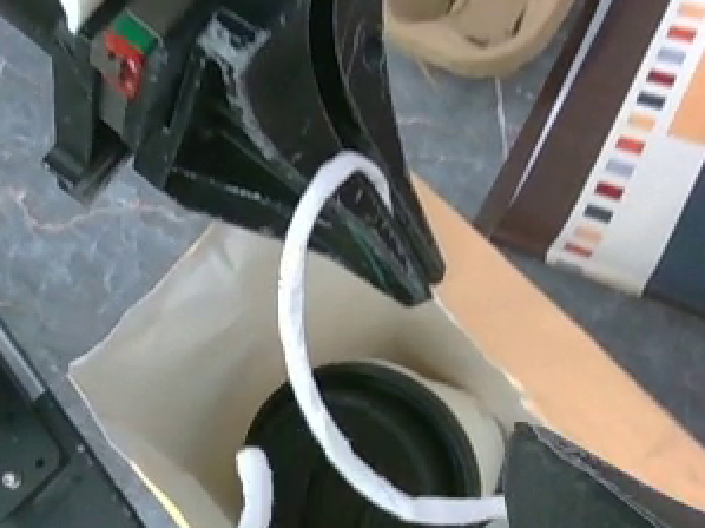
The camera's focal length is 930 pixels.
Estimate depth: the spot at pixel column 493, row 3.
The depth is 56 cm.

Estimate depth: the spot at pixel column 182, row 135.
The depth is 21 cm.

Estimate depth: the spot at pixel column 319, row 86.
The depth is 21 cm.

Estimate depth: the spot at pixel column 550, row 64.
The depth is 55 cm.

